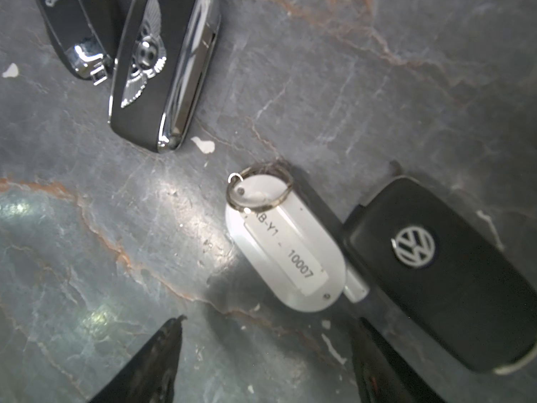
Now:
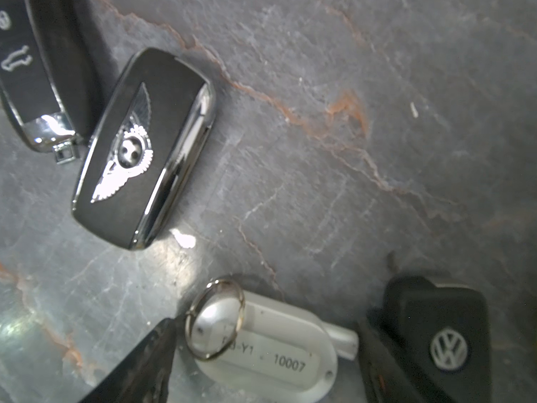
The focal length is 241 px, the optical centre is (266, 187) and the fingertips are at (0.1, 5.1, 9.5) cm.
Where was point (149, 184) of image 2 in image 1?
[166, 82]
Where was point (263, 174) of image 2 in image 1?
[270, 71]
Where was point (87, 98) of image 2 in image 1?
[112, 23]
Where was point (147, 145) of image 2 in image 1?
[160, 45]
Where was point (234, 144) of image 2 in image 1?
[241, 48]
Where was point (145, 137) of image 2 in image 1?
[158, 39]
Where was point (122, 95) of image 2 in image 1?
[137, 5]
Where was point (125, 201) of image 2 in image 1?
[147, 101]
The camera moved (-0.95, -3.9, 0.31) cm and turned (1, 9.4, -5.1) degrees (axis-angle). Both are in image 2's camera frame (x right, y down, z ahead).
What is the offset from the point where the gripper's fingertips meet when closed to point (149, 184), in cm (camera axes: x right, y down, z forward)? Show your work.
In image 1: (166, 82)
Lens distortion: small
Corrected for the turn = (166, 82) rotated by (-1, -9.4, 5.1) degrees = (128, 67)
Parallax in y = 67 - 184 = -117 px
Pixels from centre = 67 - 187 = -120 px
Depth = (focal length * move down - pixels from centre * move ahead) / parallax = (241 * (-3.9) - (-120) * 0.31) / (-117) = (-939.9 - (-37.2)) / (-117) = -902.7 / (-117) = 7.7 cm
Right of the camera = (x - centre x) * depth / focal length = (149 - 266) * 7.7 / 241 = -3.7 cm
Down from the camera = (y - centre y) * depth / focal length = (184 - 187) * 7.7 / 241 = -0.1 cm
Offset = (right, down, depth) - fingertips = (-3.7, -0.1, 7.7) - (0.1, 5.1, 9.5) = (-3.8, -5.2, -1.8) cm
Would closing now pinch that exact spot? no
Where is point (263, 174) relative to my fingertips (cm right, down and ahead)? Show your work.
In image 1: (270, 71)
Lens distortion: small
Corrected for the turn = (270, 71) rotated by (-1, -9.4, 5.1) degrees = (241, 74)
Parallax in y = 74 - 174 = -100 px
Pixels from centre = 74 - 187 = -113 px
Depth = (focal length * move down - pixels from centre * move ahead) / parallax = (241 * (-3.9) - (-113) * 0.31) / (-100) = (-939.9 - (-35.03)) / (-100) = -904.87 / (-100) = 9.0 cm
Right of the camera = (x - centre x) * depth / focal length = (263 - 266) * 9.0 / 241 = -0.1 cm
Down from the camera = (y - centre y) * depth / focal length = (174 - 187) * 9.0 / 241 = -0.5 cm
Offset = (right, down, depth) - fingertips = (-0.1, -0.5, 9.0) - (0.1, 5.1, 9.5) = (-0.2, -5.6, -0.5) cm
Would closing now pinch that exact spot? no
